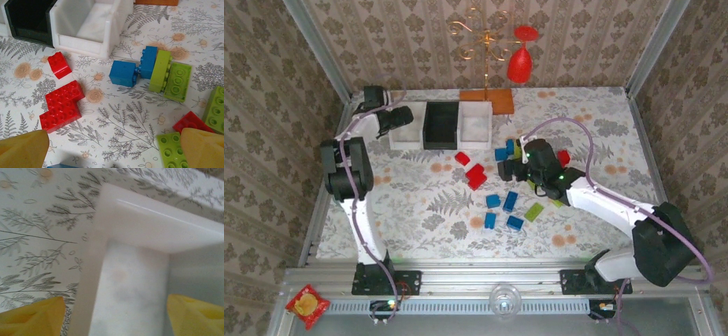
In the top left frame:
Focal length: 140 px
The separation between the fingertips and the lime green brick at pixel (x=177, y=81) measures 170 mm.
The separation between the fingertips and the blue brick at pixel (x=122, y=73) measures 140 mm.
